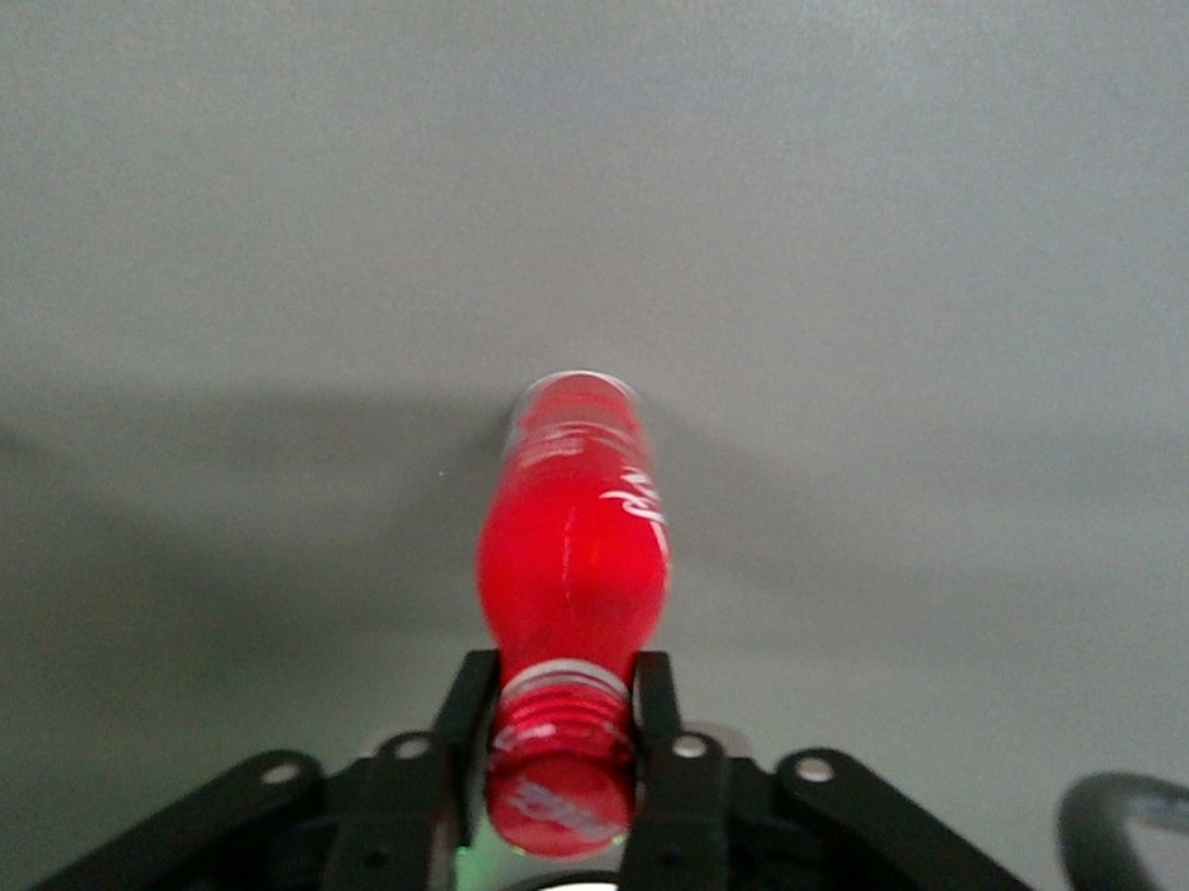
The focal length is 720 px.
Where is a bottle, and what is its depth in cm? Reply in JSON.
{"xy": [569, 557], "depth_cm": 15.0}
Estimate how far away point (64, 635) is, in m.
0.319
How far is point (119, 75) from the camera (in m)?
0.239
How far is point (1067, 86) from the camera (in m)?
0.247
